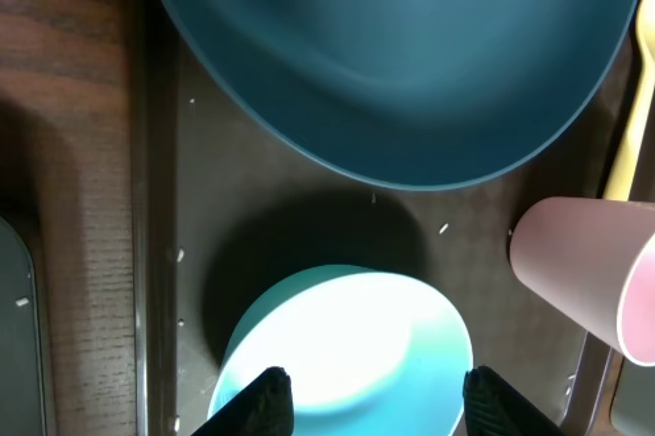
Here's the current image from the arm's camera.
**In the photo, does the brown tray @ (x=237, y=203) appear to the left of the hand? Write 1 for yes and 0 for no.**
1

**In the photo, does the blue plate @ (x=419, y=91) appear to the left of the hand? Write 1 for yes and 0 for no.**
0

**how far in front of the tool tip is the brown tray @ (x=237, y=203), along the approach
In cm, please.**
About 10.3 cm along the axis.

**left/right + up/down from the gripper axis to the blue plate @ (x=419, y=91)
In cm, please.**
The gripper should go 2.1 cm right and 4.5 cm up.

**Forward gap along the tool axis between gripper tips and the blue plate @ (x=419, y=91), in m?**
0.141 m from the fingertips.

